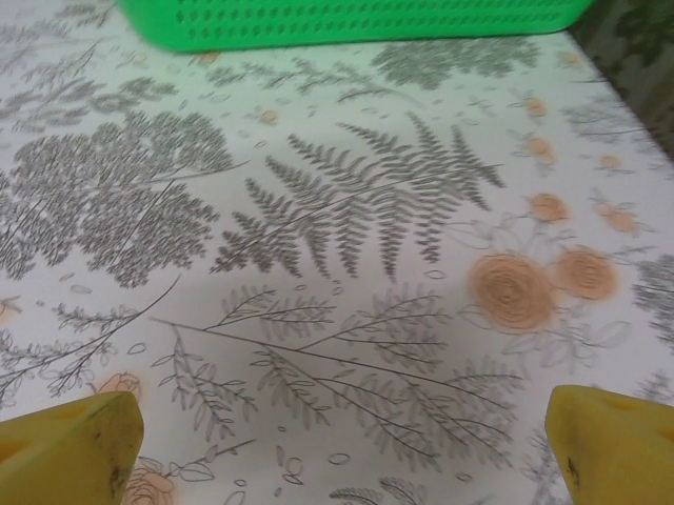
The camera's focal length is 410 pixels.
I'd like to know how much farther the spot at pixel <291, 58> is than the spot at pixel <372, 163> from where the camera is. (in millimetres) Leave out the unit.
37
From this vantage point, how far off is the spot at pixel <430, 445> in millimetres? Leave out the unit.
157
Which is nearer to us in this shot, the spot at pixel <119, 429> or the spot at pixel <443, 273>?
spot at pixel <119, 429>
